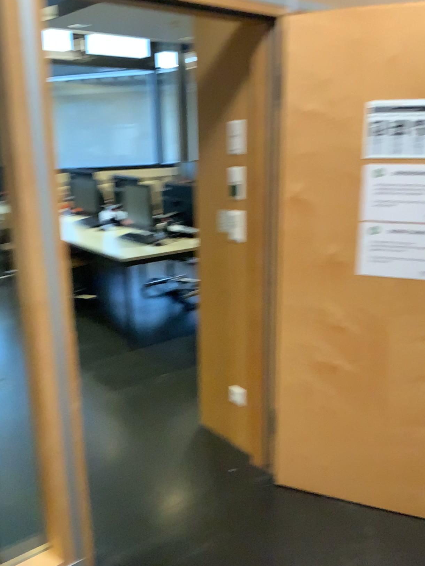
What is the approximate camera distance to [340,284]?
2.24 metres

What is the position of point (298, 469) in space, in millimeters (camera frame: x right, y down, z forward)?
(393, 854, 2528)

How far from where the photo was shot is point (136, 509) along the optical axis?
2.43 metres

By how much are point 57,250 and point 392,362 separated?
1.37 meters

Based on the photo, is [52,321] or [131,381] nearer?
[52,321]

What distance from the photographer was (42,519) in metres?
1.98

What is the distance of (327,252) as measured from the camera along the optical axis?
2230 mm

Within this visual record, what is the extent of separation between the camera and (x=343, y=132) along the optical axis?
2.09 metres

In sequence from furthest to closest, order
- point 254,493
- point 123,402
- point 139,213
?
point 139,213 → point 123,402 → point 254,493

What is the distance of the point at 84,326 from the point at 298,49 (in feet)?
10.9

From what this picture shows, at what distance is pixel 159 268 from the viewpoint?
4603mm

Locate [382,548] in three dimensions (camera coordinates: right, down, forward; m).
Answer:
(0.67, 1.05, 2.18)

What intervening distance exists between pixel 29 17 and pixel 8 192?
1.64 ft

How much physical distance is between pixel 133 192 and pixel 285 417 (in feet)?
8.63

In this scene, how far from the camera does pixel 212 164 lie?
8.57ft

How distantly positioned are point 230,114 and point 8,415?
6.83 feet

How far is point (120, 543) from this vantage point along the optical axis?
2.23 meters

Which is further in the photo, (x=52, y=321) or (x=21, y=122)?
(x=52, y=321)

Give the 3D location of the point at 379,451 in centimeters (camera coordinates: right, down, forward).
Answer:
(71, 72, 235)

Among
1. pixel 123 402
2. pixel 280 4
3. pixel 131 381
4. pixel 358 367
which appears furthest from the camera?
pixel 131 381

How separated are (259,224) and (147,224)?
234 centimetres

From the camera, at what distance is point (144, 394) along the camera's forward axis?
3.53 metres
